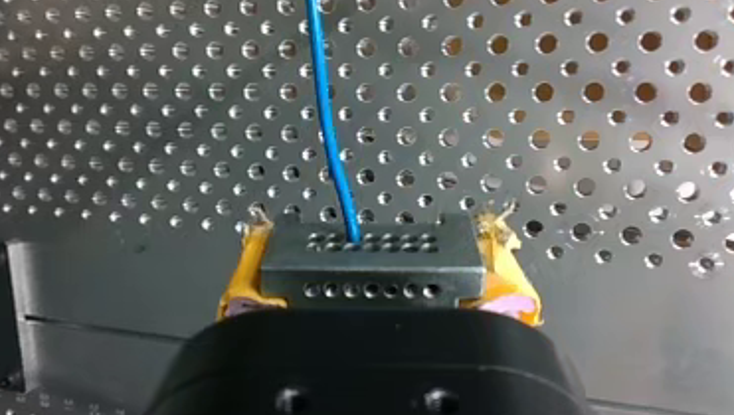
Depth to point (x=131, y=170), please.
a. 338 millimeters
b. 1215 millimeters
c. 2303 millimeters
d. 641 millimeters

a.

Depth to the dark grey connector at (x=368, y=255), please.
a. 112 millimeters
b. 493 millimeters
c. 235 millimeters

a.

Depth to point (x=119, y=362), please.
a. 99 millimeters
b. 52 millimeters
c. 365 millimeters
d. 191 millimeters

c.

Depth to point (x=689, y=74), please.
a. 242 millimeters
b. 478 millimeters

a.

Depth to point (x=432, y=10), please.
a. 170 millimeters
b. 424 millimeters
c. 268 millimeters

c.

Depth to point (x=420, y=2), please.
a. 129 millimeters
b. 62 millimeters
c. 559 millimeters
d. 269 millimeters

d.

